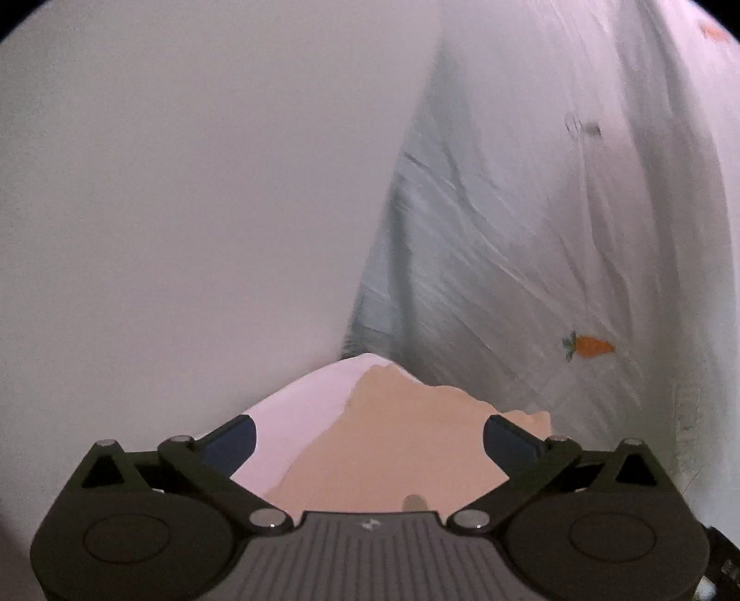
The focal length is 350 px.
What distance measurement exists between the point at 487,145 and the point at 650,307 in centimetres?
24.7

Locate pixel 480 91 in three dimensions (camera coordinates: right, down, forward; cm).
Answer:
(12.1, -26.1, 29.2)

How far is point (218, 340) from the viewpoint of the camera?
258 millimetres

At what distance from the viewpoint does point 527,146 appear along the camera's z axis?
29.7 cm

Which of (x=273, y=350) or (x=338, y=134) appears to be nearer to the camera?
(x=338, y=134)

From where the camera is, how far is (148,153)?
147 mm

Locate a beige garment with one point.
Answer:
[398, 444]

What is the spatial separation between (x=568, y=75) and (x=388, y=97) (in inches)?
8.27

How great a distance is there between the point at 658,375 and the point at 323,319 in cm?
38.5

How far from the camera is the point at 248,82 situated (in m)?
0.173

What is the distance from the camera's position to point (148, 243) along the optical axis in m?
0.177

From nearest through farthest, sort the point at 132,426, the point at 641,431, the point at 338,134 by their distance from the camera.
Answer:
the point at 132,426, the point at 338,134, the point at 641,431

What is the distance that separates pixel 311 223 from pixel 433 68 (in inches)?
9.12

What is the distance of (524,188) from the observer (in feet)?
1.029

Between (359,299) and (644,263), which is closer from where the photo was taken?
(644,263)

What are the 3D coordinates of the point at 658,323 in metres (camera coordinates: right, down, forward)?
(0.311, -0.009, 0.273)

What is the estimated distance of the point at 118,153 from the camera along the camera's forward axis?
0.433 ft

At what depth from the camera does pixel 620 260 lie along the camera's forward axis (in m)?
0.284
